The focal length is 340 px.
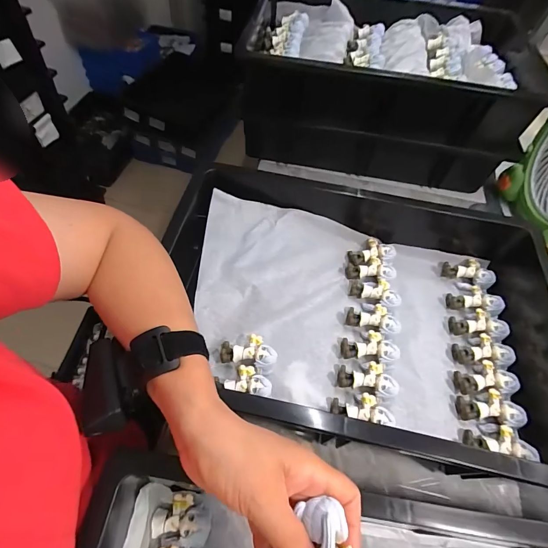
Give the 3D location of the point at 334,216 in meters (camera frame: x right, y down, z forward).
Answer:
(0.085, -0.081, 0.492)

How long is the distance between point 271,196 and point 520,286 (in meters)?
0.357

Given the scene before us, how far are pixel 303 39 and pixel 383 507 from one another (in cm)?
79.1

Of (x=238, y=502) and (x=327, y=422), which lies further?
(x=327, y=422)

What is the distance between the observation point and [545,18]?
86.6 cm

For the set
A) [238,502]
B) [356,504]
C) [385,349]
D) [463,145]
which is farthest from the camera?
[463,145]

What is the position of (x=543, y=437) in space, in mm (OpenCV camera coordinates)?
(276, 169, 360)

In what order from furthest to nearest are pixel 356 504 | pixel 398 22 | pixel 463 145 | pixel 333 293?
pixel 398 22 → pixel 463 145 → pixel 333 293 → pixel 356 504

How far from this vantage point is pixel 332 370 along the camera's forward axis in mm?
391

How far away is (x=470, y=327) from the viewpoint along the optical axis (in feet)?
1.399

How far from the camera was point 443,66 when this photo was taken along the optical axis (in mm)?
588

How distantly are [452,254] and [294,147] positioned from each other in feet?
1.048

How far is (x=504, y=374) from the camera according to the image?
1.271ft

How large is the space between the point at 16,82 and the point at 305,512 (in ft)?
5.157

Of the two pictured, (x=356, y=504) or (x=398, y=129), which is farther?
(x=398, y=129)

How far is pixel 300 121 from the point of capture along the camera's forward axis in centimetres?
56.3

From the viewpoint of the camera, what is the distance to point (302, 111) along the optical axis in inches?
21.38

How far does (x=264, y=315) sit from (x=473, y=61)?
1.797 feet

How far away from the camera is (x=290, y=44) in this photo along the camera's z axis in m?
0.665

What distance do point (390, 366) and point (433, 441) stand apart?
123 mm

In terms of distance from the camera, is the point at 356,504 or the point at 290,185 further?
the point at 290,185

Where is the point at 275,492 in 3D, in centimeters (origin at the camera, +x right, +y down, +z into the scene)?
(0.0, 12.5, 18.9)

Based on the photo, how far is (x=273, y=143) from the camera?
0.620 meters
